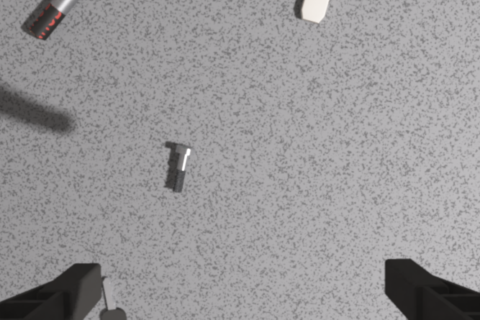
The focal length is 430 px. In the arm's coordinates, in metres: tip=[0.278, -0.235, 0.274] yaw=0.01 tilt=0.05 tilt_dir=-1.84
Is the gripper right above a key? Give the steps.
Key: at (112, 308)
Where the gripper would land: (245, 188)
Error right in the picture ≈ -0.112 m
Error up in the picture ≈ -0.101 m
Picture right, in the arm's axes = (cos(yaw), sin(yaw)) = (cos(0.01), sin(0.01)) = (1.000, 0.010)
Picture up, in the arm's axes = (-sin(yaw), cos(yaw)) = (-0.010, 1.000)
Move = error right × picture right + error up × picture up = -0.112 × (1.000, 0.010) + (-0.101) × (-0.010, 1.000) = (-0.111, -0.102) m
New position = tip + move = (0.278, -0.235) + (-0.111, -0.102) = (0.167, -0.337) m
Length of the move = √((-0.111)² + (-0.102)²) = 0.151 m
Lined up (within 0.02 m)? 0.151 ≥ 0.02, so no
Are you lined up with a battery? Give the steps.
Battery: at (57, 10)
Where the gripper would land: (245, 188)
Error right in the picture ≈ -0.143 m
Error up in the picture ≈ 0.141 m
Picture right, in the arm's axes = (cos(yaw), sin(yaw)) = (cos(0.01), sin(0.01)) = (1.000, 0.010)
Picture up, in the arm's axes = (-sin(yaw), cos(yaw)) = (-0.010, 1.000)
Move = error right × picture right + error up × picture up = -0.143 × (1.000, 0.010) + 0.141 × (-0.010, 1.000) = (-0.144, 0.140) m
New position = tip + move = (0.278, -0.235) + (-0.144, 0.140) = (0.134, -0.095) m
Length of the move = √((-0.144)² + 0.140²) = 0.201 m
Lined up (within 0.02 m)? 0.201 ≥ 0.02, so no
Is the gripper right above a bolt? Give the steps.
Bolt: at (182, 166)
Where the gripper would land: (245, 188)
Error right in the picture ≈ -0.049 m
Error up in the picture ≈ 0.019 m
Picture right, in the arm's axes = (cos(yaw), sin(yaw)) = (cos(0.01), sin(0.01)) = (1.000, 0.010)
Picture up, in the arm's axes = (-sin(yaw), cos(yaw)) = (-0.010, 1.000)
Move = error right × picture right + error up × picture up = -0.049 × (1.000, 0.010) + 0.019 × (-0.010, 1.000) = (-0.049, 0.019) m
New position = tip + move = (0.278, -0.235) + (-0.049, 0.019) = (0.229, -0.216) m
Length of the move = √((-0.049)² + 0.019²) = 0.053 m
Lined up (within 0.02 m)? 0.053 ≥ 0.02, so no
